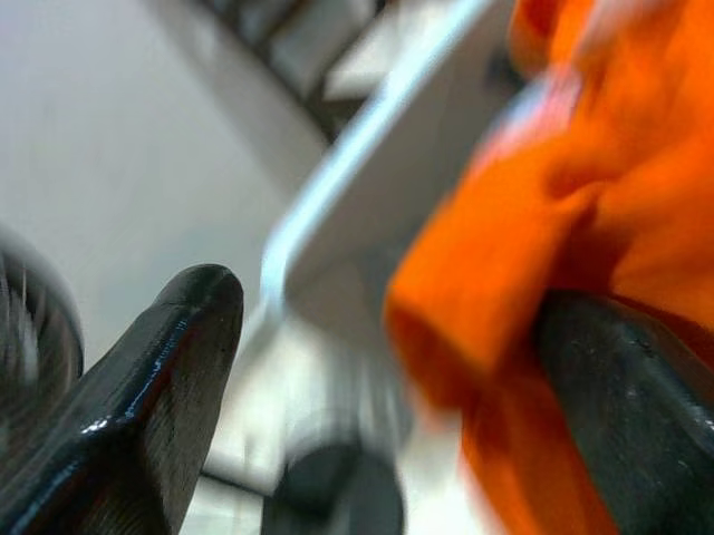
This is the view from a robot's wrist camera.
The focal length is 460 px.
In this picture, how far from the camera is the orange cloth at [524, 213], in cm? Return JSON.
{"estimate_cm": 9.1}
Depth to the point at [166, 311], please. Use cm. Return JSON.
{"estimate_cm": 7.3}
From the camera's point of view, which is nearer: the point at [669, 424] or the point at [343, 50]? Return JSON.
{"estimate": "point at [669, 424]"}
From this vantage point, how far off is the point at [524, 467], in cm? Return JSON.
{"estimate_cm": 9.8}
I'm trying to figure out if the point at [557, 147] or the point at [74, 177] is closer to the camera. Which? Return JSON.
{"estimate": "point at [557, 147]"}
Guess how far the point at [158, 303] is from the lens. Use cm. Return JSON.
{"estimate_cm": 7.8}
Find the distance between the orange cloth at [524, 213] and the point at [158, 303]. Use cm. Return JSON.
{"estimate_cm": 7.2}
